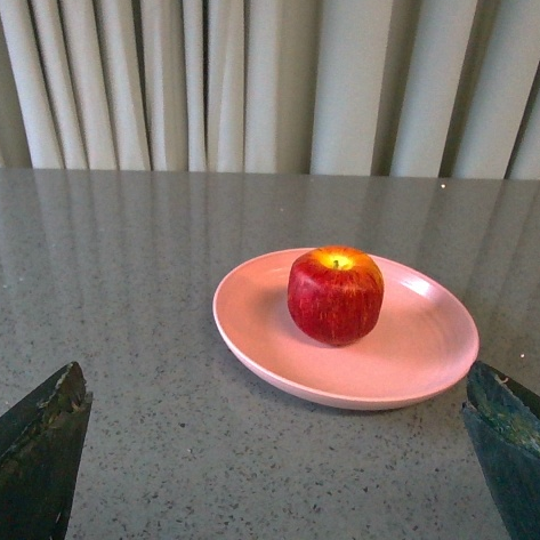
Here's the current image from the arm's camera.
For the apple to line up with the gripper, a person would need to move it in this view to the left.
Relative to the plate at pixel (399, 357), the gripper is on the left.
